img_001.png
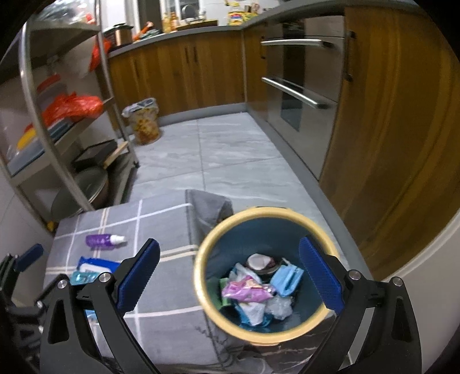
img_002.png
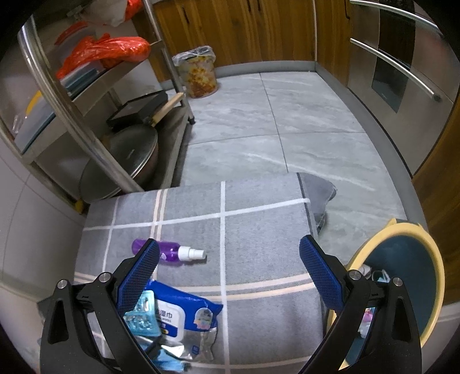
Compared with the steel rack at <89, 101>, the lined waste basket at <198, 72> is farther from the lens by 25 inches.
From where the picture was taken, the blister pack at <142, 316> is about 7 inches away.
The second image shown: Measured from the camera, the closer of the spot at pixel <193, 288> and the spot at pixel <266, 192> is the spot at pixel <193, 288>.
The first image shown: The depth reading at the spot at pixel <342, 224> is 20 inches.
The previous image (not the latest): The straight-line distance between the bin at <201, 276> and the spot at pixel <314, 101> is 25 inches.
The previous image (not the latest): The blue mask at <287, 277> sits 14 inches from the camera.
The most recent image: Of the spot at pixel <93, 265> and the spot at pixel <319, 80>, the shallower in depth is the spot at pixel <93, 265>.
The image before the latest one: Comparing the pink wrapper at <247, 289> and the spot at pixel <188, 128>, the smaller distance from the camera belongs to the pink wrapper at <247, 289>.
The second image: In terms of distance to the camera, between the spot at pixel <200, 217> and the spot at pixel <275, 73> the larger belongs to the spot at pixel <275, 73>.
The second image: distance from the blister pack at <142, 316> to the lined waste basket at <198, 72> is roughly 43 inches
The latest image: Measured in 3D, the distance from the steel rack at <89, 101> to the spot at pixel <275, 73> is 49 inches.
